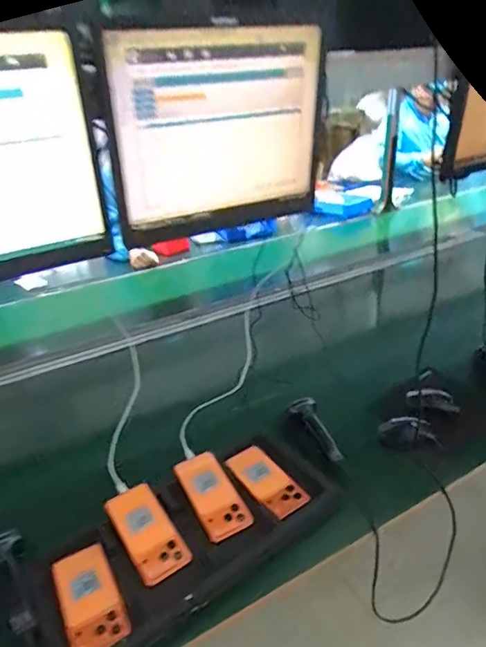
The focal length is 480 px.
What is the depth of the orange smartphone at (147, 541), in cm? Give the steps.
Opposite edges: (126, 490), (172, 574)
Actual span across the view ≈ 15.6 cm
Apparent span = √((172 − 126)² + (574 − 490)²) = 96 px
Depth = focal length × actual span ÷ apparent span = 480 × 15.6 ÷ 96 = 78.0 cm
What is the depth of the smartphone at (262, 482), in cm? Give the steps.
Opposite edges: (236, 453), (296, 510)
Actual span across the view ≈ 14.9 cm
Apparent span = √((296 − 236)² + (510 − 453)²) = 83 px
Depth = focal length × actual span ÷ apparent span = 480 × 14.9 ÷ 83 = 86.2 cm
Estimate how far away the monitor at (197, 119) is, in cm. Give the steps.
Opposite edges: (214, 18), (212, 231)
Actual span across the view ≈ 33.3 cm
Apparent span = √((214 − 212)² + (231 − 18)²) = 213 px
Depth = focal length × actual span ÷ apparent span = 480 × 33.3 ÷ 213 = 75.0 cm
